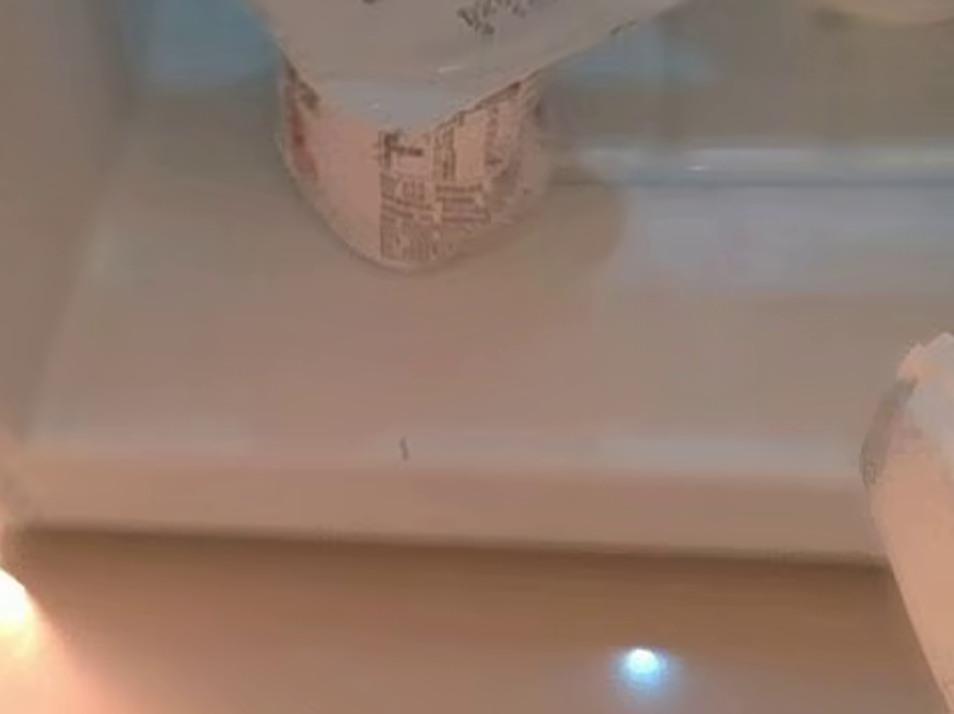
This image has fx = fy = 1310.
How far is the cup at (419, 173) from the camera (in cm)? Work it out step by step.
True size: about 4.8 cm
Edges: (285, 166), (547, 181)
Size in pixels = sqrt((547 - 285)^2 + (181 - 166)^2) = 262 px
Distance = focal length * true size / size in pixels = 1310 * 4.8 / 262 = 24.0 cm
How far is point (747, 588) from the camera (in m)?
0.266
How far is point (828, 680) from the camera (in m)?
0.256
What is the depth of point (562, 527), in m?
0.249
